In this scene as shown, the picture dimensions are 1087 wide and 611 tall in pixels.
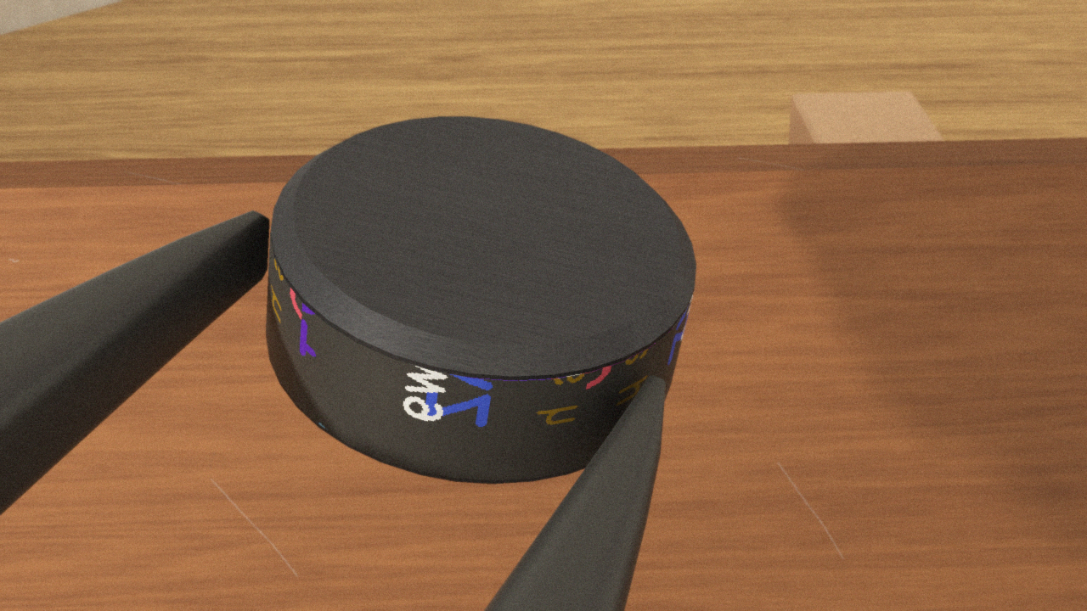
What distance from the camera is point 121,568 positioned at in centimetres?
53.5

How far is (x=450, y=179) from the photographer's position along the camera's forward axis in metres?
0.335

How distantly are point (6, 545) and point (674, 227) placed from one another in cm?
29.5

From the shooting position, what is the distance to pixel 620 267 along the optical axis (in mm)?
319

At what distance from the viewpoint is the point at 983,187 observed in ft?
1.588

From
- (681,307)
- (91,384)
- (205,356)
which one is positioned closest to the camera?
(91,384)

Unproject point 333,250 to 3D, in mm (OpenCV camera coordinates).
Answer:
(-40, -10, 310)

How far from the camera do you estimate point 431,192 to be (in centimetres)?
33.0

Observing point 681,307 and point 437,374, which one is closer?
point 437,374

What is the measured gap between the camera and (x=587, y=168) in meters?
0.345

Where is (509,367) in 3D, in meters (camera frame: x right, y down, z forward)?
(-0.006, 0.011, 0.295)

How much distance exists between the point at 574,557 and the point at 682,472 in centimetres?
26.7

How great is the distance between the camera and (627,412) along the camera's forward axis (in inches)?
11.77

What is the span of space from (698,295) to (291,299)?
21.1cm

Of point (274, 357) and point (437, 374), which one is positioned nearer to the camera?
point (437, 374)

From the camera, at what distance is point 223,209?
0.477 metres

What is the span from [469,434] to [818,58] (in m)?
3.558

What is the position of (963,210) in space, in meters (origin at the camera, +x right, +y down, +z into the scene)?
(0.125, -0.028, 0.487)

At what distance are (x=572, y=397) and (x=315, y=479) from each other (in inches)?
9.28

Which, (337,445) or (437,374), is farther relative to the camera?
(337,445)

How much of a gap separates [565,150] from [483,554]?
22.3 centimetres

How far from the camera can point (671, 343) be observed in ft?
1.044

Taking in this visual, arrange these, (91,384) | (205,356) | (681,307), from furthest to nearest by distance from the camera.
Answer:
1. (205,356)
2. (681,307)
3. (91,384)
